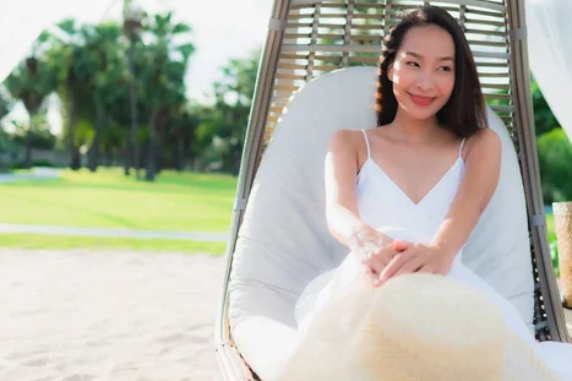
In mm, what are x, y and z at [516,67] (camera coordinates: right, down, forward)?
(659, -351, 2169)

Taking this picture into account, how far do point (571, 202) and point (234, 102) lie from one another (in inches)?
1219

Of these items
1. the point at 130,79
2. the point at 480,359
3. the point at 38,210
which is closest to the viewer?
the point at 480,359

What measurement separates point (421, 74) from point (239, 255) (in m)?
0.63

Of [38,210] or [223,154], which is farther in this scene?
[223,154]

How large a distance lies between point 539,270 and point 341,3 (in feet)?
3.23

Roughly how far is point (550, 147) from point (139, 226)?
7.73 meters

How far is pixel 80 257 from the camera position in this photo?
242 inches

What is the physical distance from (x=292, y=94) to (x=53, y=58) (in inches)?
1200

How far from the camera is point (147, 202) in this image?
1634 centimetres

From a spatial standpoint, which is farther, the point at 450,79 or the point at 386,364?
the point at 450,79

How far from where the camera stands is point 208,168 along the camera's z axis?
110 feet

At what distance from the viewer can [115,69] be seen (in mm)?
30328

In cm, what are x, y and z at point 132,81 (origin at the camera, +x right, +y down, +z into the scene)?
(-582, -415, 2905)

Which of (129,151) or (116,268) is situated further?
(129,151)

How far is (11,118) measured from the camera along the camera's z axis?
1233 inches

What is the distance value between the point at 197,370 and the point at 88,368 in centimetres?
40

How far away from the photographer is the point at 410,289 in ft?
3.72

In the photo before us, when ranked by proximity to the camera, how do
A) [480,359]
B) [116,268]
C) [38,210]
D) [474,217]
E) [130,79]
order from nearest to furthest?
1. [480,359]
2. [474,217]
3. [116,268]
4. [38,210]
5. [130,79]

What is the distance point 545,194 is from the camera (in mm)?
14980

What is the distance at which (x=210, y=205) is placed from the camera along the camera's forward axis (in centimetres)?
1572

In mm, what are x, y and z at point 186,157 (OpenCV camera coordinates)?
(-4285, -1431, 33031)

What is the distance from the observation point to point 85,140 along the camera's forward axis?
33693mm
